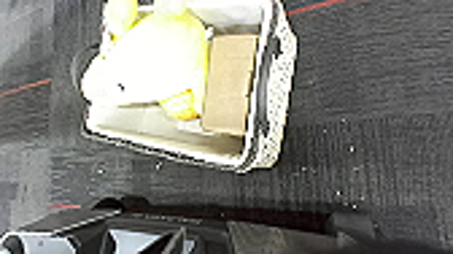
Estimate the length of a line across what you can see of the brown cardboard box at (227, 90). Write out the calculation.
True size ≈ 15.8 cm
Edges: (222, 130), (235, 36)
Size in pixels = sqrt((235 - 222)^2 + (130 - 36)^2) = 95 px
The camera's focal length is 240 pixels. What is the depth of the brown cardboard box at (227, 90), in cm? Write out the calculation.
Depth = focal length * true size / size in pixels = 240 * 15.8 / 95 = 39.9 cm
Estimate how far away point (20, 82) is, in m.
0.957
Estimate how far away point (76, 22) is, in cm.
83.3
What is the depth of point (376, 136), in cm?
42.8
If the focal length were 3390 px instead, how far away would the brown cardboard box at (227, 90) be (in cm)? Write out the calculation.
Depth = focal length * true size / size in pixels = 3390 * 15.8 / 95 = 563.8 cm
